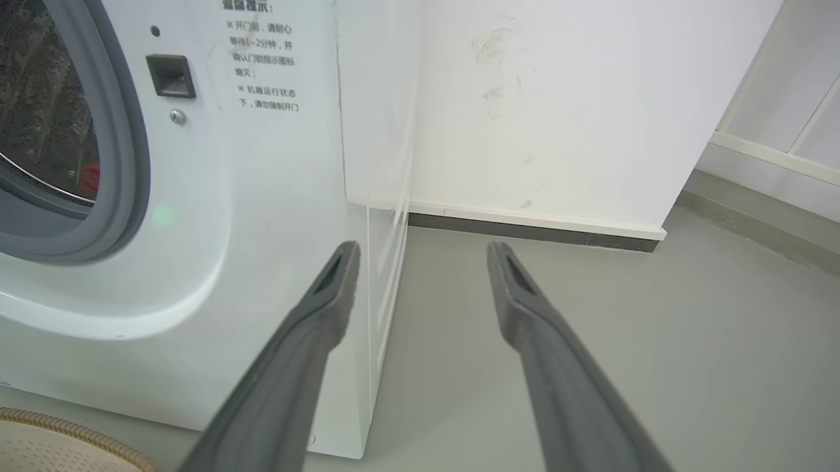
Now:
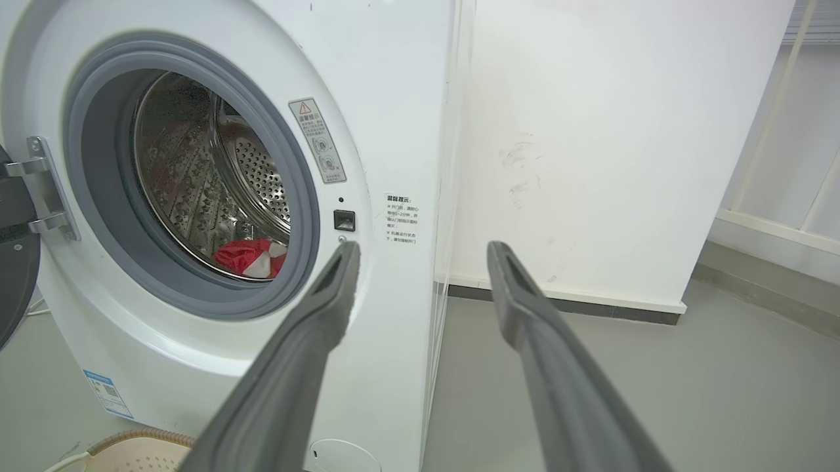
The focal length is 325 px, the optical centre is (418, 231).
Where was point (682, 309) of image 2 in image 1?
[662, 236]
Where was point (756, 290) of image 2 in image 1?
[733, 216]
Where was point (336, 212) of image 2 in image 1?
[152, 60]
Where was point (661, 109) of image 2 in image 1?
out of view
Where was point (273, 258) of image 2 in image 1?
hidden
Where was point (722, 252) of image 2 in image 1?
[699, 176]
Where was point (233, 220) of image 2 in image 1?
hidden
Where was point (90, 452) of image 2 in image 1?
out of view
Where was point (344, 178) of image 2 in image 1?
out of view
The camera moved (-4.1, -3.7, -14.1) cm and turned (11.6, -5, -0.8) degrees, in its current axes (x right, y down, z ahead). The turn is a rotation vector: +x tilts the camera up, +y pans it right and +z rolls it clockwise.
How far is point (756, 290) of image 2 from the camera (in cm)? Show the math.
Match in image 1: (733, 216)
Lens distortion: too large to triangulate
Depth by eye ≈ 105.1 cm
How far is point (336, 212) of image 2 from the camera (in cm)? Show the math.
Match in image 1: (152, 60)
Lens distortion: too large to triangulate
Depth by eye ≈ 33.6 cm
